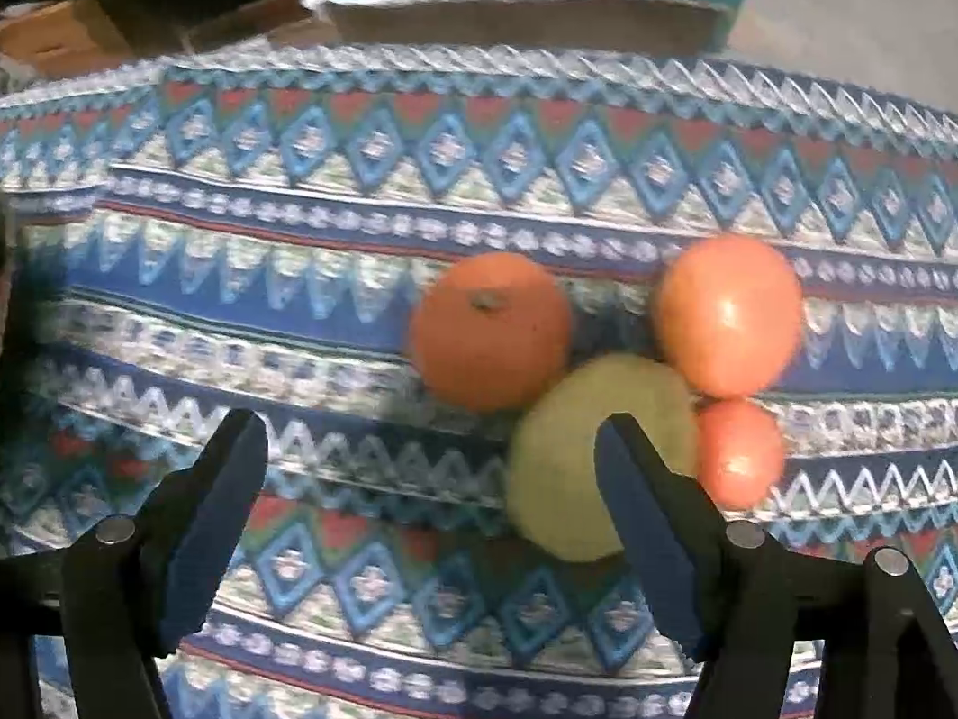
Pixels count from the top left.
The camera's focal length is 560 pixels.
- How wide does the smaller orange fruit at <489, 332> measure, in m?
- 0.062 m
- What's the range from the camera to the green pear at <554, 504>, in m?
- 0.174 m
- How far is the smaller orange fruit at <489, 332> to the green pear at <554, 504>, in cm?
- 6.4 cm
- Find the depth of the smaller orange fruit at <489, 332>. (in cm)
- 19.3 cm
